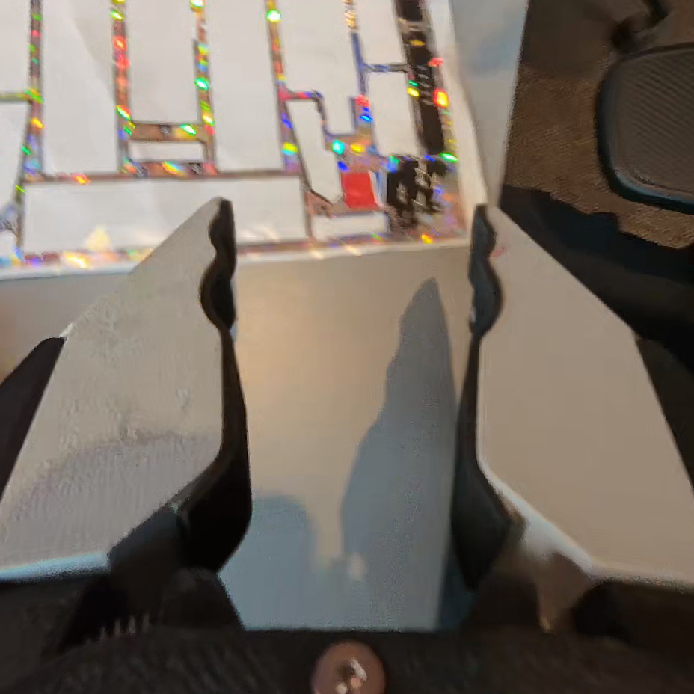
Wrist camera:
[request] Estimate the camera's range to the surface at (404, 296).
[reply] Roughly 19.2 cm.
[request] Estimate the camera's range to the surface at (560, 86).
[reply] Roughly 97.8 cm.
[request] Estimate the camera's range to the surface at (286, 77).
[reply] Roughly 19.4 cm.
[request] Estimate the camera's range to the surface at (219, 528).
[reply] Roughly 7.7 cm.
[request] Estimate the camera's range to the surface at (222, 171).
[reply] Roughly 18.7 cm.
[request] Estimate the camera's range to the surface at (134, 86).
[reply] Roughly 18.5 cm.
